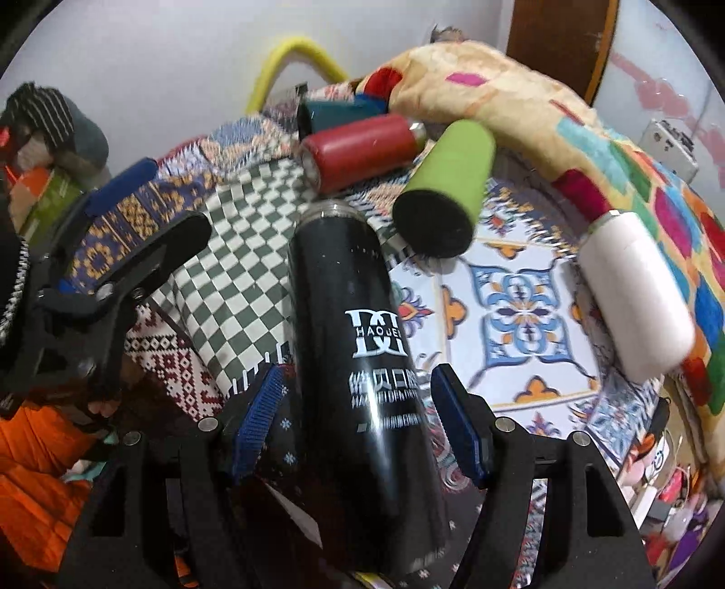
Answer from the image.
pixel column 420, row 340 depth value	187 mm
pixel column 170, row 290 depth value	265 mm
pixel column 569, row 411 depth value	154 mm
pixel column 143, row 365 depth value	250 mm
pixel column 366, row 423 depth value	94 mm
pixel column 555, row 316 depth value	191 mm
